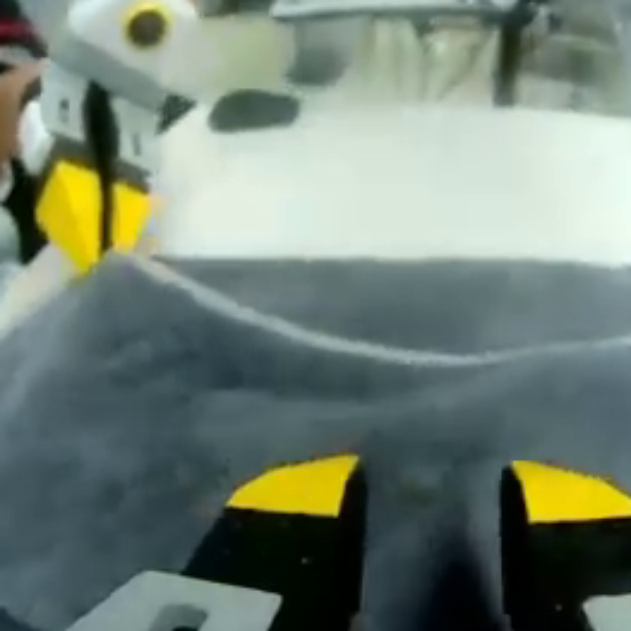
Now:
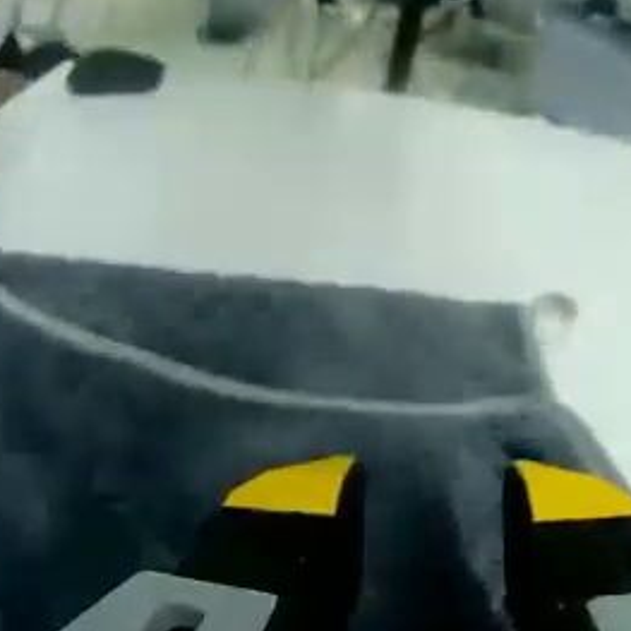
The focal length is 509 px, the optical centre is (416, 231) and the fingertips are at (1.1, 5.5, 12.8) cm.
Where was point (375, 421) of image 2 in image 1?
[556, 361]
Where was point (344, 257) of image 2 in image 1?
[500, 240]
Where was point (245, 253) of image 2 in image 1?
[414, 244]
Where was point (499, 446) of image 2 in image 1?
out of view
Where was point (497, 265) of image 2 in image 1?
[624, 236]
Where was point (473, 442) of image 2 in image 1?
out of view
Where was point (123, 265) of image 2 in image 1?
[310, 259]
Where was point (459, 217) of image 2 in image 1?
[590, 202]
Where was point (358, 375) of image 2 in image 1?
[532, 328]
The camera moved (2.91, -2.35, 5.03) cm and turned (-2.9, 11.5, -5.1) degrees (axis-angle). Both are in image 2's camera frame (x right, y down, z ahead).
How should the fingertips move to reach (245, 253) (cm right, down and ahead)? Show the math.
Same point in image 1: (414, 244)
Lens distortion: too large to triangulate
Estimated depth ≈ 25.8 cm
Right of the camera ≈ -9.0 cm
Down from the camera ≈ 1.1 cm
From the fingertips = (right, down, depth) − fingertips = (-9.0, 1.1, 25.8) − (1.1, 5.5, 12.8) = (-10.1, -4.4, 13.0) cm
Would the fingertips close on that exact spot? no
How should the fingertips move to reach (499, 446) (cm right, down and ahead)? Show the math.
Same point in image 1: out of view, so can't triangulate
Estimated depth ≈ 19.1 cm
Right of the camera ≈ 3.4 cm
Down from the camera ≈ 8.7 cm
From the fingertips = (right, down, depth) − fingertips = (3.4, 8.7, 19.1) − (1.1, 5.5, 12.8) = (2.3, 3.2, 6.3) cm
Would the fingertips close on that exact spot? no
